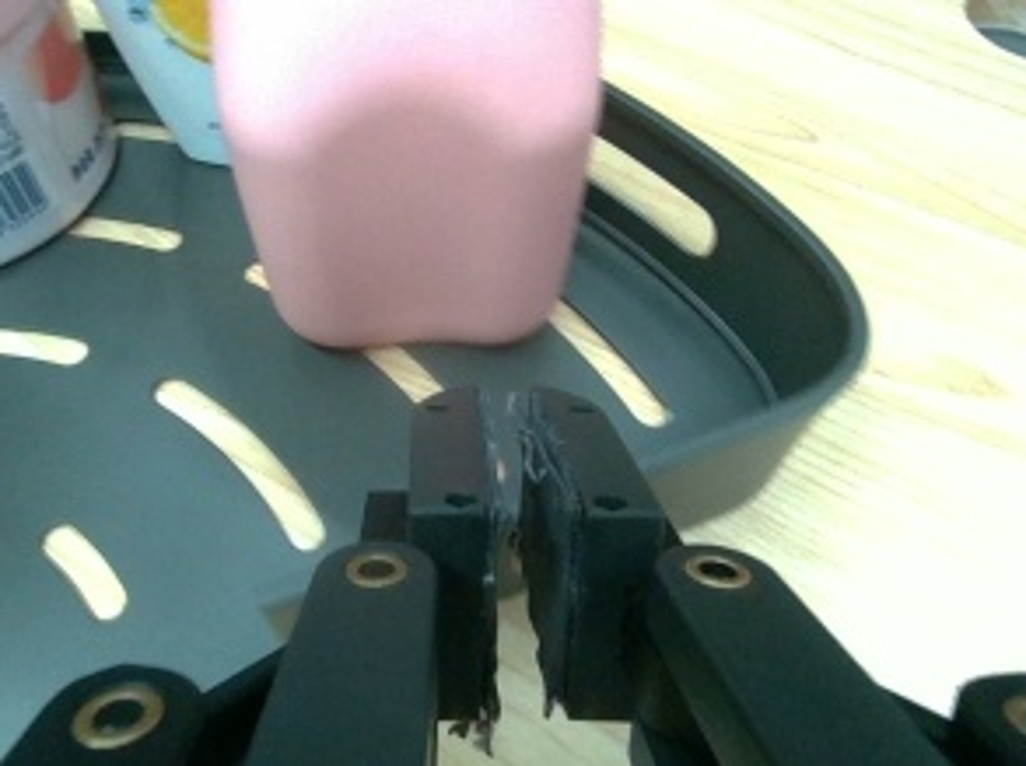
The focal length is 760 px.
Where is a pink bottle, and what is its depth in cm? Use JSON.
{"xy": [407, 106], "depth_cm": 12.6}
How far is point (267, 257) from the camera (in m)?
0.157
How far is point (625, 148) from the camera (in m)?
0.178
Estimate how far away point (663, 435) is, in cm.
16.7
